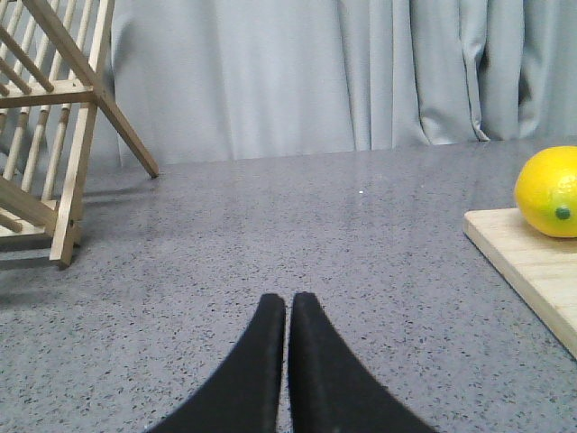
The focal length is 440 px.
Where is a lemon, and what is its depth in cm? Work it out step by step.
Location: (549, 191)
Edge pixels: (545, 149), (545, 234)
Apparent size = 234 - 149 = 85 px
Real size ≈ 6.3 cm
Depth = focal length * real size / apparent size = 440 * 6.3 / 85 = 32.6 cm
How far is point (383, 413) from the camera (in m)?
0.06
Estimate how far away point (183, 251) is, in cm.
40.5
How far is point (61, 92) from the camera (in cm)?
44.5
